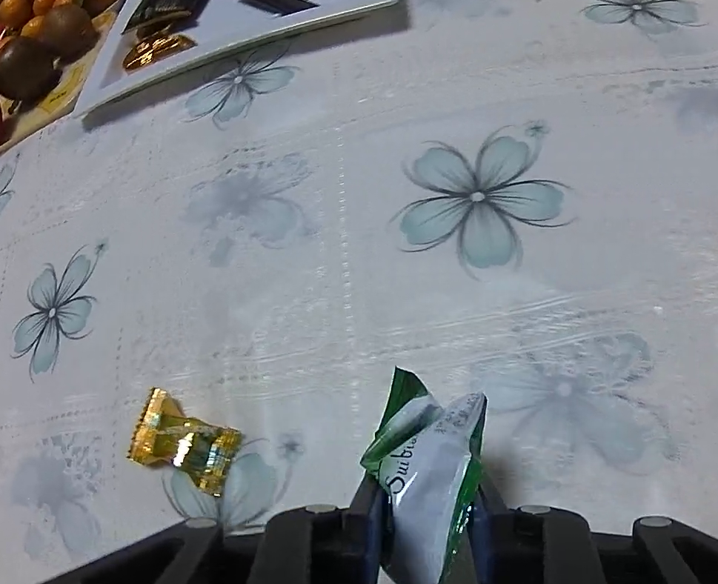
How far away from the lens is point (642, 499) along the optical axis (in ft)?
0.543

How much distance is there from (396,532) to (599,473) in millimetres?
97

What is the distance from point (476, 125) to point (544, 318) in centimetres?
10.9

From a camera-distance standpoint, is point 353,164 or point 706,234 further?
point 353,164

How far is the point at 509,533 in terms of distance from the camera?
93 mm

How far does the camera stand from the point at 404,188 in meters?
0.255

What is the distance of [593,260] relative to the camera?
0.211 m

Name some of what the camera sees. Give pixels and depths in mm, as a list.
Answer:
- gold-wrapped candy (186, 443): 211 mm

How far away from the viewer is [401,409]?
0.143 meters

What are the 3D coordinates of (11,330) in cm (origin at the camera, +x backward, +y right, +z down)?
(-30.5, -22.5, 1.8)

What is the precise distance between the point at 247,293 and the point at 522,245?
12.5cm

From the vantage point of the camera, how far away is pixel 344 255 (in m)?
0.248

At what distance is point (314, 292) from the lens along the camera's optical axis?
9.60 inches

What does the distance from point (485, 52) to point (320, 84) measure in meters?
0.095

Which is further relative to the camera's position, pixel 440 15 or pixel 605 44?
pixel 440 15

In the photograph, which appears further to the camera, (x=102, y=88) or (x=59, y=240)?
(x=102, y=88)

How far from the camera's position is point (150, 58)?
0.371 metres

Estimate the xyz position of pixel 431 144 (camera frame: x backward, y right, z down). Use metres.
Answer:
(-0.264, 0.034, -0.073)
